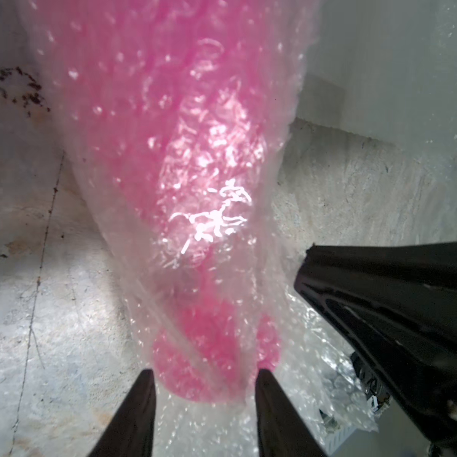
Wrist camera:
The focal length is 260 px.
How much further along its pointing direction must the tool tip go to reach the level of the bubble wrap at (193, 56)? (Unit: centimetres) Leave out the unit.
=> 1.5
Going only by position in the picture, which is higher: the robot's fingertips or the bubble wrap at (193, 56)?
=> the bubble wrap at (193, 56)
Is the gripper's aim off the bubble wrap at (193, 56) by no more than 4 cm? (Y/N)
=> N
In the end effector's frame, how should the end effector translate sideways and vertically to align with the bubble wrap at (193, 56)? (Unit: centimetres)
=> left 0.3; up 9.6
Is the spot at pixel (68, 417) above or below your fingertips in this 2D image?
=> below
